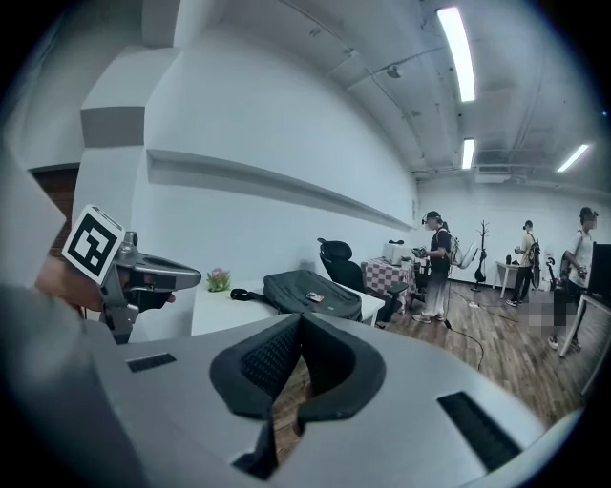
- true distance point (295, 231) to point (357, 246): 1.0 metres.
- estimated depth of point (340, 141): 1.3 metres.
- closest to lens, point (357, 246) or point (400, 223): Point (357, 246).
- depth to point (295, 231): 1.2 metres.
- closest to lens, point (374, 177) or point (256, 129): Point (256, 129).
